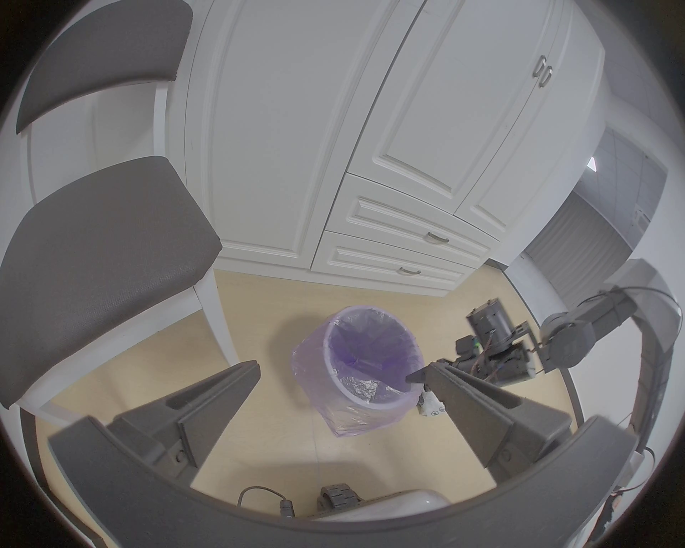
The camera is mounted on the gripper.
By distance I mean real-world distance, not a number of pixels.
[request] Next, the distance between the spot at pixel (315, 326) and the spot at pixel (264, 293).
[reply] roughly 8.6 in
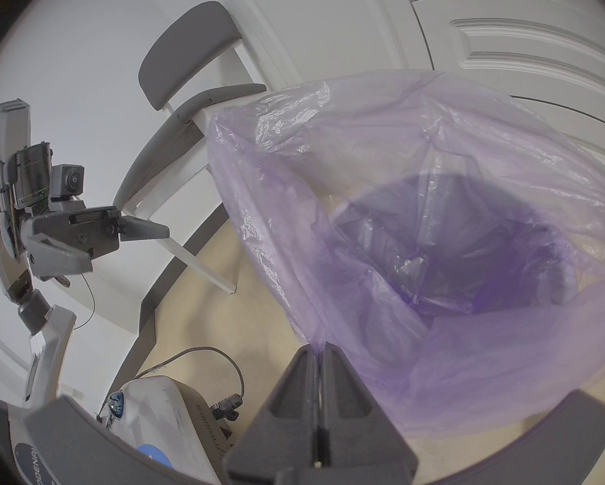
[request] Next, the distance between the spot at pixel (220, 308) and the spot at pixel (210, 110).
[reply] roughly 22.7 in
